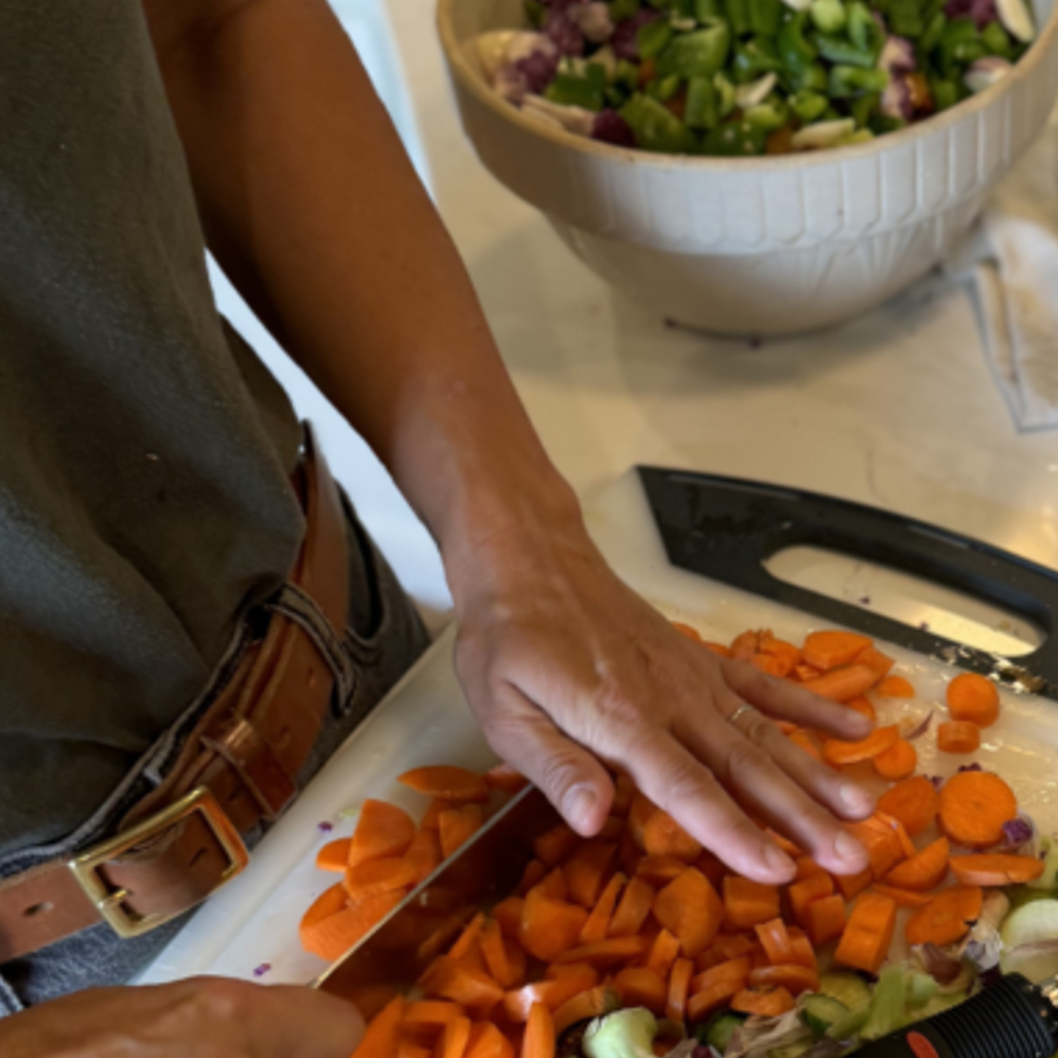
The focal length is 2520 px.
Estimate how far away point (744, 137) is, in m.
1.037
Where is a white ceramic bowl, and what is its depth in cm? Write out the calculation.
Position in the image: (753, 204)
Endpoints: (463, 121), (1020, 148)
Size in the image = √((1020 − 463)² + (148 − 121)²) = 558 px
Actual size ≈ 23.1 cm
Distance = focal length × actual size ÷ size in the image = 2520 × 23.1 ÷ 558 = 104.3 cm
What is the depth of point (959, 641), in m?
0.986
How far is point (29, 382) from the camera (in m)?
0.837
